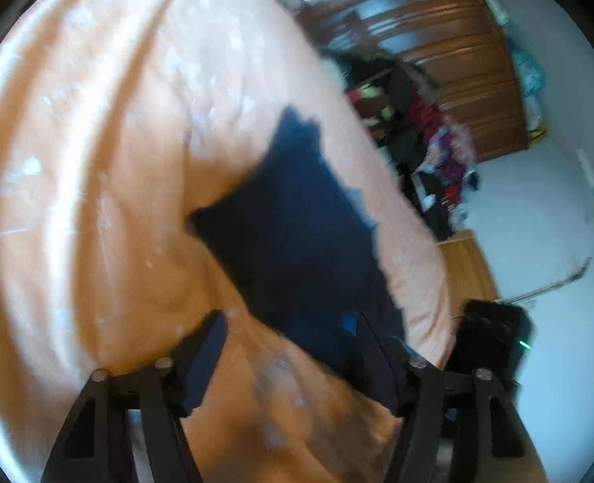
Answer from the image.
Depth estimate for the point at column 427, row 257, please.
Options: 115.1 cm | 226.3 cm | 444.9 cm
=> 115.1 cm
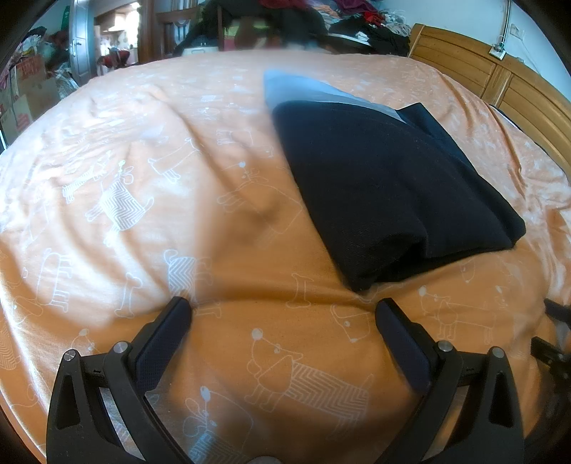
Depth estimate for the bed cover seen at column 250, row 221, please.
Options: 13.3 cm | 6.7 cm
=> 13.3 cm
